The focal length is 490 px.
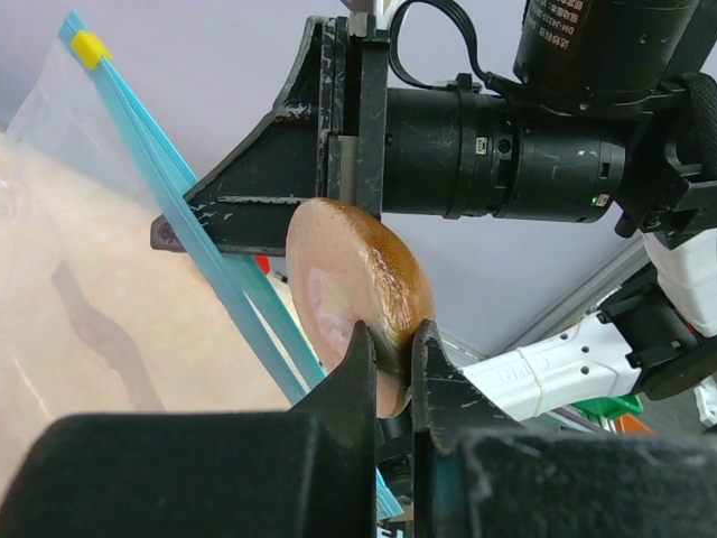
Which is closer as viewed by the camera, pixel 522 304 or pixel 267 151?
pixel 267 151

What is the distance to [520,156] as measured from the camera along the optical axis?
197mm

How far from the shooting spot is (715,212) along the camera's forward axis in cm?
21.0

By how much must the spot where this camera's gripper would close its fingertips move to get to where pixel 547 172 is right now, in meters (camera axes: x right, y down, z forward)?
(0.067, -0.060, 0.050)

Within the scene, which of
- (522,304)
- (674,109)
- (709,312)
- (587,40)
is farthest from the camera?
(522,304)

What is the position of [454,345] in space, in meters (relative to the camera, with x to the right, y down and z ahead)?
(0.157, 0.125, 0.778)

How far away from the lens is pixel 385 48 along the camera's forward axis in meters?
0.187

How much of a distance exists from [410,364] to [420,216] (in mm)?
566

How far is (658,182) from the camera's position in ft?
0.668

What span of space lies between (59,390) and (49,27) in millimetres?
415

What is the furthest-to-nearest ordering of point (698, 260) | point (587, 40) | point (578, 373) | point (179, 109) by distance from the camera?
point (179, 109) → point (578, 373) → point (698, 260) → point (587, 40)

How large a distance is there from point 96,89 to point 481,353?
0.697 meters

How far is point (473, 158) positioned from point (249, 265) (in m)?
0.109

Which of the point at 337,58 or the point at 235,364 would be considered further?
the point at 235,364

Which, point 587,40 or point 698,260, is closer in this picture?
point 587,40

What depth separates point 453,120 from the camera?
0.199 metres

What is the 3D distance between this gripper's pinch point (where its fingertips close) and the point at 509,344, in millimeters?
685

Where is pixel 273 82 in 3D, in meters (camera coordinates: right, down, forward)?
(-0.098, -0.220, 0.579)

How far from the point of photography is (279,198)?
0.692 ft

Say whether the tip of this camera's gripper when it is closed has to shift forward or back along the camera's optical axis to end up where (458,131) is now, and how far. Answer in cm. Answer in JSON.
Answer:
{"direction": "forward", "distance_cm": 4.9}

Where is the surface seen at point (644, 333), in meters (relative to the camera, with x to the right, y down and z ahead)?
(0.249, 0.056, 0.400)

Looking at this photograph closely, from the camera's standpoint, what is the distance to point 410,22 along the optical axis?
52.9 cm

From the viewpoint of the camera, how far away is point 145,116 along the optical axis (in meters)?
0.223

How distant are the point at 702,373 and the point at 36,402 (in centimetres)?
55.4

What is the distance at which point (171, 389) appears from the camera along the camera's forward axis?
47.7cm

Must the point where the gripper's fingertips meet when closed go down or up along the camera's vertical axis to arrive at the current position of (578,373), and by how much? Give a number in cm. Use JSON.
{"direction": "down", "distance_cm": 7.0}

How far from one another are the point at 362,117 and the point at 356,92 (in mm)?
17
